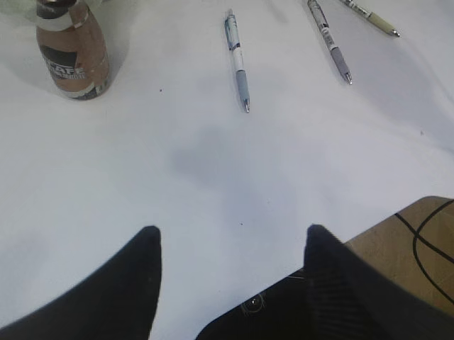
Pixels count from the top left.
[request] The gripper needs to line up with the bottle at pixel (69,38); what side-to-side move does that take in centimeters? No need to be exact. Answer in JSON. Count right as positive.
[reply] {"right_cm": -14}
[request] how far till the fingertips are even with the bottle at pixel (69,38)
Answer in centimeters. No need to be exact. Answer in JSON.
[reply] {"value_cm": 21}
